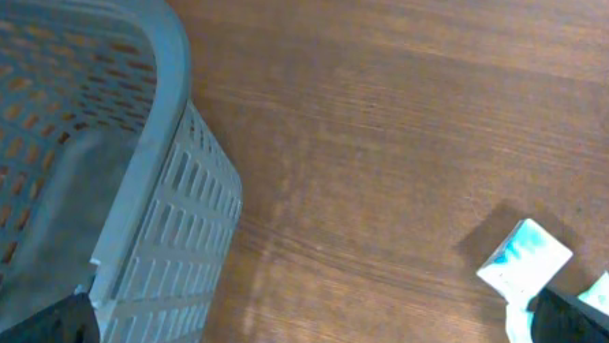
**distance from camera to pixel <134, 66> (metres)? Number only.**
0.345

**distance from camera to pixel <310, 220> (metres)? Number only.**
0.492

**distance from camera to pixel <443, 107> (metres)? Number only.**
0.500

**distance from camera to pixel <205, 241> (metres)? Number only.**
0.386

